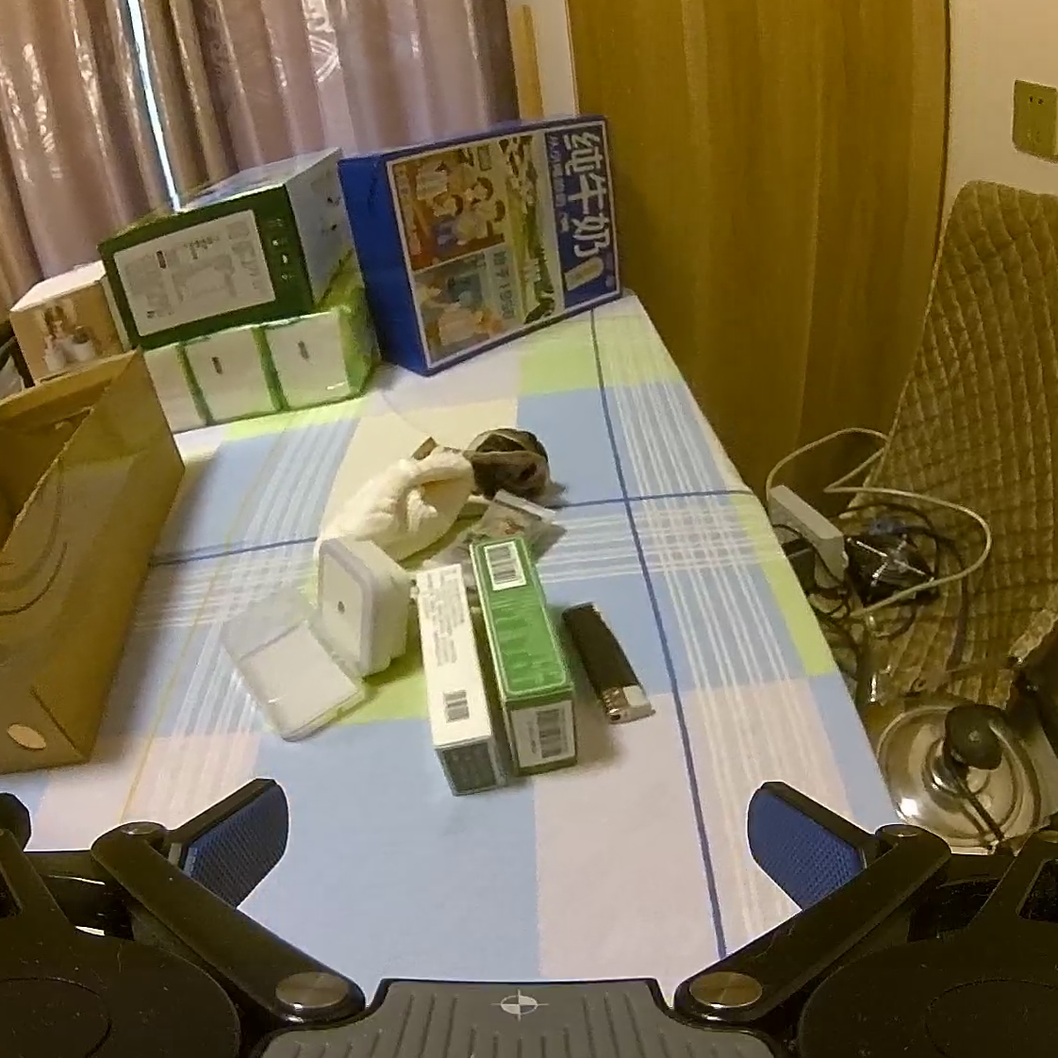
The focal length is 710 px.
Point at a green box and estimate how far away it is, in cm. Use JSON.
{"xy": [532, 673], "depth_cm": 30.3}
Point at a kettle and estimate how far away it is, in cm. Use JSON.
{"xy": [956, 767], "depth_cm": 43.6}
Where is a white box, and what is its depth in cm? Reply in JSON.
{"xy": [474, 758], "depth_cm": 31.1}
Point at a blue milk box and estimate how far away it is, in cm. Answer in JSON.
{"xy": [485, 239], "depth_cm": 61.9}
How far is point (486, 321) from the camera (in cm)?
66.9
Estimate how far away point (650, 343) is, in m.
0.669
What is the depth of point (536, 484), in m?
0.467
